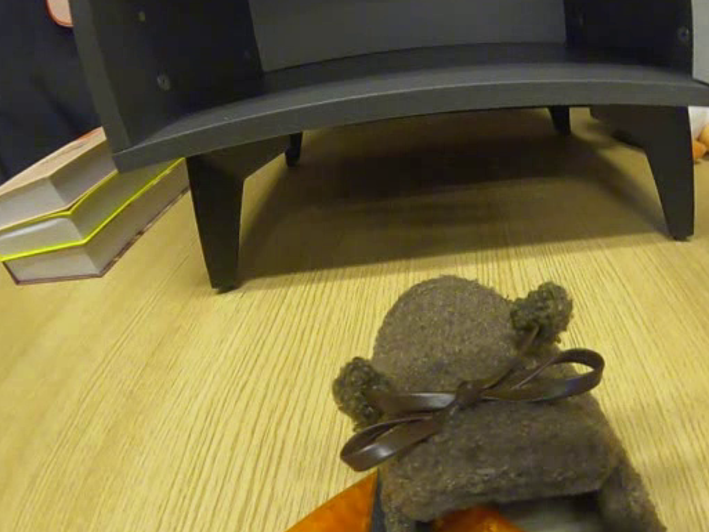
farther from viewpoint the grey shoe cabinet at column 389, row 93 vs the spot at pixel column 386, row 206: The spot at pixel column 386, row 206.
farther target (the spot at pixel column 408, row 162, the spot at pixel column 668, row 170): The spot at pixel column 408, row 162.
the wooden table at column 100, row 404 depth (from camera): 0.219m.
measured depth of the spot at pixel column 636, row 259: 0.237m.
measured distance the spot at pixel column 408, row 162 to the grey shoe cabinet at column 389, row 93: 0.252m.
